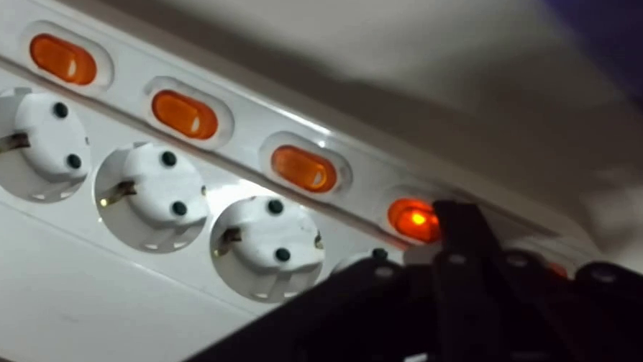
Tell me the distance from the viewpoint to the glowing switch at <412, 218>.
17cm

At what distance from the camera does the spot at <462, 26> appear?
19cm

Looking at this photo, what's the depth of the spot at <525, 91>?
19cm

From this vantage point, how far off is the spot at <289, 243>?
20cm

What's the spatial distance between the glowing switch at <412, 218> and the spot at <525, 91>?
7cm

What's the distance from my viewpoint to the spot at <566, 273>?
17cm

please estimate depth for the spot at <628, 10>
18cm

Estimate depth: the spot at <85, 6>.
18cm

